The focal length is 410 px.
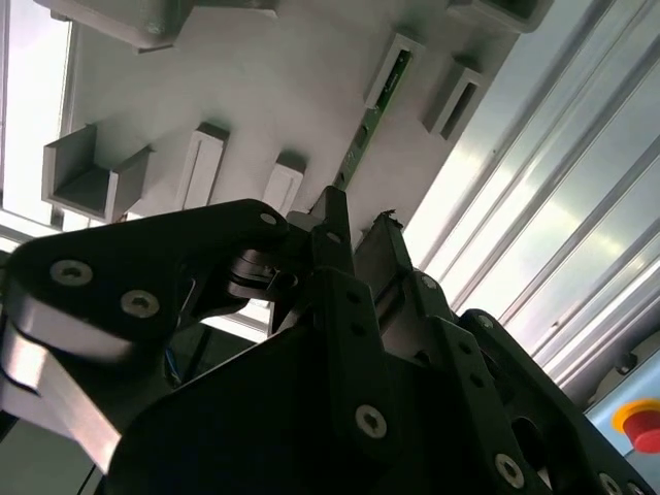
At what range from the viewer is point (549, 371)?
32.6 centimetres

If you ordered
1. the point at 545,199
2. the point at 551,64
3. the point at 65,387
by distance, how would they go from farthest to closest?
the point at 545,199 > the point at 551,64 > the point at 65,387

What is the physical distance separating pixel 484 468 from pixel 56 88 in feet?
0.903

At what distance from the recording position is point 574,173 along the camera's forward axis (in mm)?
242

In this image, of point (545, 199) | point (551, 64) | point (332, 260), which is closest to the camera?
point (332, 260)

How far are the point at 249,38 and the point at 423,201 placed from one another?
0.136 m

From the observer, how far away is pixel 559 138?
23.2cm

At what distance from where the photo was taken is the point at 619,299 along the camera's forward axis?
287 millimetres

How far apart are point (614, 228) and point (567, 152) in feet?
0.216

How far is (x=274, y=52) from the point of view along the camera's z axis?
209 mm

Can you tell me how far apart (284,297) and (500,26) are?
0.500ft

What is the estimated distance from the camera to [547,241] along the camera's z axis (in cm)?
26.6

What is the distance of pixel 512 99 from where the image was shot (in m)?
0.223

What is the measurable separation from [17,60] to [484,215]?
0.286 m

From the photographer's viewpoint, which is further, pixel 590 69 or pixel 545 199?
pixel 545 199

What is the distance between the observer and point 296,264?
0.376ft

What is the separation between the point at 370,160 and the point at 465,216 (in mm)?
74

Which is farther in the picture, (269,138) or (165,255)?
(269,138)

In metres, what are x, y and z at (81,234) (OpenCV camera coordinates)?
(-0.046, -0.002, 0.076)

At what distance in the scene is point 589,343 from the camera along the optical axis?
1.014 ft

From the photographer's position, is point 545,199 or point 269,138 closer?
point 269,138

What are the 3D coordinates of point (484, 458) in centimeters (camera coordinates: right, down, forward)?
(2.5, 3.4, 6.5)

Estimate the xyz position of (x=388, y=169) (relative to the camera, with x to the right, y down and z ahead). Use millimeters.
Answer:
(35, -44, 238)
